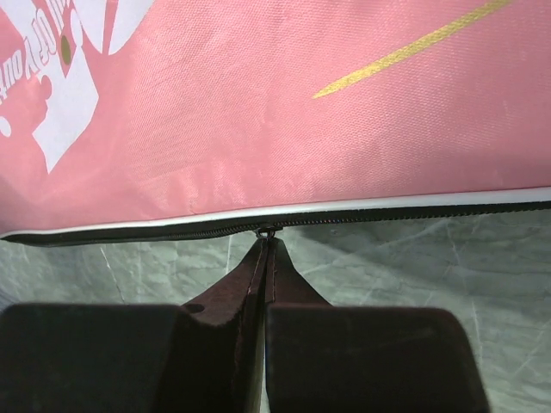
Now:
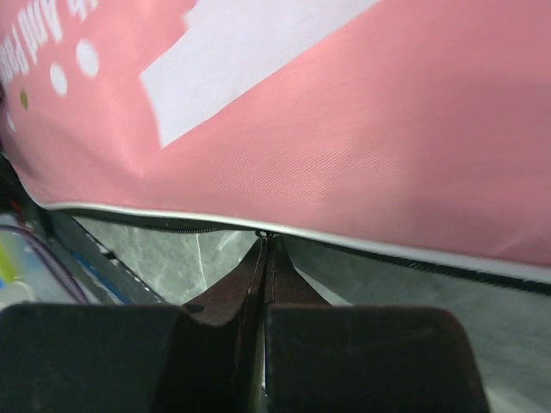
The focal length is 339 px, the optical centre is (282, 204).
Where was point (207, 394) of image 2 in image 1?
on the gripper
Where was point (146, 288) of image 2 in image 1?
hidden
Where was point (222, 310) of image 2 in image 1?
on the gripper
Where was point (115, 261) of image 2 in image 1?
hidden
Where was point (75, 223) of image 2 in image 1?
hidden
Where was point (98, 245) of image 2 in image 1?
hidden
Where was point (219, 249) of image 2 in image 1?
hidden
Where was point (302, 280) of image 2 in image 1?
on the gripper
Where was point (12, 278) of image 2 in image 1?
out of view
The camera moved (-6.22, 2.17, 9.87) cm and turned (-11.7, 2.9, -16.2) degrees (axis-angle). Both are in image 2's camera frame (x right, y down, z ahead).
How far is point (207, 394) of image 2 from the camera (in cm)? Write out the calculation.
Match in image 1: it moves with the camera, so can't triangulate
Estimated depth: about 4.8 cm
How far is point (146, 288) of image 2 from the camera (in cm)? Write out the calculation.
Match in image 1: hidden, so can't triangulate
Estimated depth: about 28.3 cm
